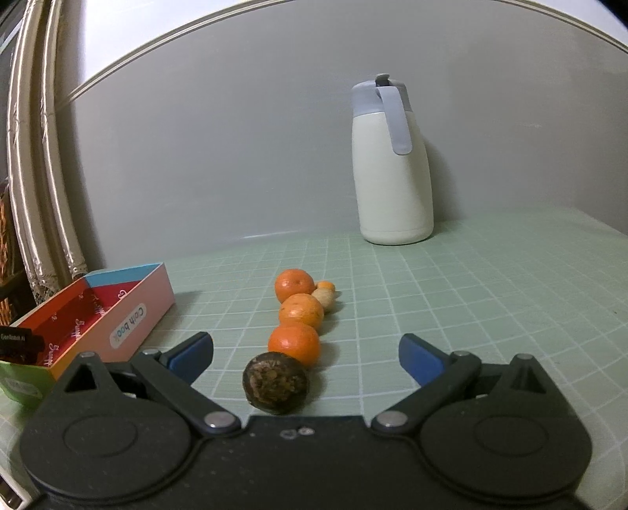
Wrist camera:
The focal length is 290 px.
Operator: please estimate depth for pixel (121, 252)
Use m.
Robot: 0.711 metres
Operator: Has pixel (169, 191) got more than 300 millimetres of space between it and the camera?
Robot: yes
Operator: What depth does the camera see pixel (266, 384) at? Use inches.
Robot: 6.9 inches
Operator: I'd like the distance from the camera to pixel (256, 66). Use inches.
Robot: 20.0 inches
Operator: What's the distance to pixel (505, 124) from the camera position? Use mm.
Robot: 469 millimetres
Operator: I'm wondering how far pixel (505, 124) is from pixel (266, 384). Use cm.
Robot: 66.4 centimetres
